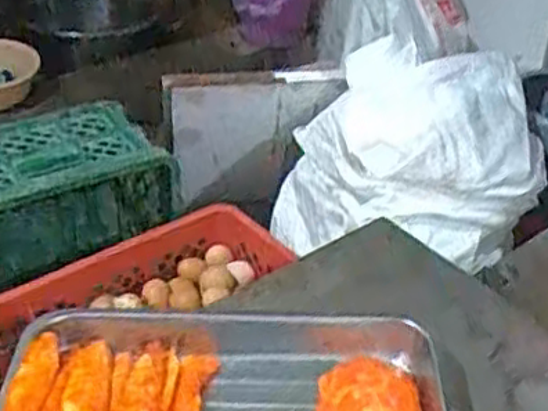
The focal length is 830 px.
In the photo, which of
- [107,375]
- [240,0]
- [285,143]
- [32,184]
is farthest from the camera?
[240,0]

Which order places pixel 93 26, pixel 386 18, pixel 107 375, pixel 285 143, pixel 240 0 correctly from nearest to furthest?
pixel 107 375 < pixel 285 143 < pixel 386 18 < pixel 93 26 < pixel 240 0

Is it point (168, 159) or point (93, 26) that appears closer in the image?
point (168, 159)

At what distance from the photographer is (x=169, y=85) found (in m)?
1.25

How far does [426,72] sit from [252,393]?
25.98 inches

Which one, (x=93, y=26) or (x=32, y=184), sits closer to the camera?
(x=32, y=184)

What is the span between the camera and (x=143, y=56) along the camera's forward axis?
8.823ft

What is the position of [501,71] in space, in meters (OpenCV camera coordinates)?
(0.322, -0.190, 1.166)

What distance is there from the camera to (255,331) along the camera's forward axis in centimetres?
73.7

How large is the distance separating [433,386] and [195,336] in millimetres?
208

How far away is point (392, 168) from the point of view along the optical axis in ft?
3.56

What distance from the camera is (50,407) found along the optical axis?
0.64 m

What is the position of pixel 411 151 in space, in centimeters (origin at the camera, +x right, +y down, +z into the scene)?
(18.1, -7.1, 108.9)

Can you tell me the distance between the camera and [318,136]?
1286 millimetres

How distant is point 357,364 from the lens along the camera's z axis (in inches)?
28.26

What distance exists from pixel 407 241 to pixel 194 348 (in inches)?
10.94

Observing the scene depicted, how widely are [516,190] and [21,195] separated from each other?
0.67 m

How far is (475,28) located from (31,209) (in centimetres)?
163.0

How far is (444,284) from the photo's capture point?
2.786 feet

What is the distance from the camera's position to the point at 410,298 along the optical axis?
84.9 centimetres

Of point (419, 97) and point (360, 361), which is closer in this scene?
point (360, 361)

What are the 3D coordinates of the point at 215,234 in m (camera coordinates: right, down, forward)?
(-0.088, 0.044, 1.255)

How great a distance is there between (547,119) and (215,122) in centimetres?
51.8
